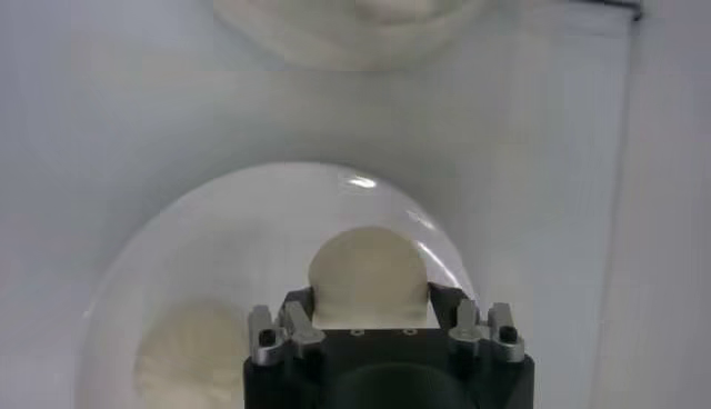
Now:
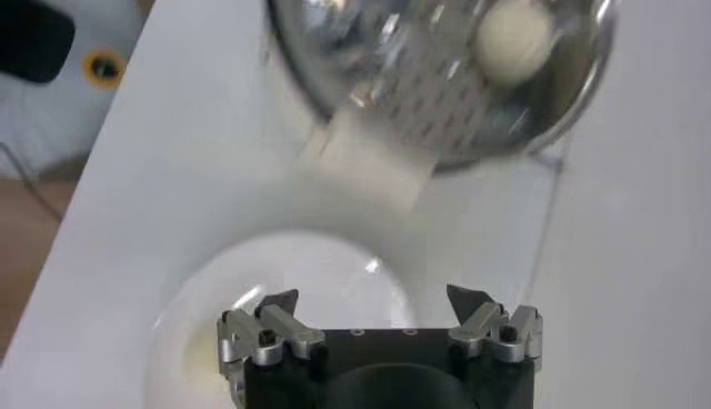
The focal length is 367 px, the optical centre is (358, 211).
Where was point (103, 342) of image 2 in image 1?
[22, 371]
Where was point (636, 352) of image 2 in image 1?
out of view
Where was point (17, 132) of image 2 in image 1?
out of view
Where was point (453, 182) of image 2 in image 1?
[485, 64]
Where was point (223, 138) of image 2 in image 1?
[133, 49]
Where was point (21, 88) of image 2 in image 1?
out of view
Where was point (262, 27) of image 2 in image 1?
out of view
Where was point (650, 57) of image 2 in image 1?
out of view
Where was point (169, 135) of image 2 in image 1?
[48, 56]
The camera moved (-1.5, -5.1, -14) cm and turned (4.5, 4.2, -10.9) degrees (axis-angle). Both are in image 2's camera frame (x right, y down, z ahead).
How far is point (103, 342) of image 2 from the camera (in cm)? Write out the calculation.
Same point in image 1: (22, 371)
Lens distortion: small
With the camera's turn undone = (22, 371) rotated by (-4.5, -4.2, 10.9) degrees = (-75, 343)
Parallax in x = -75 − 103 = -178 px
Pixels from centre = -75 − 358 = -433 px
Depth = (focal length × move right − pixels from centre × move ahead) ÷ parallax = (367 × (-1.5) − (-433) × (-14)) ÷ (-178) = (-550.5 − 6062) ÷ (-178) = -6612.5 ÷ (-178) = 37.1 cm
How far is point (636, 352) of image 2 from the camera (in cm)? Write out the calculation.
Same point in image 1: out of view, so can't triangulate
Depth by eye ≈ 61.7 cm
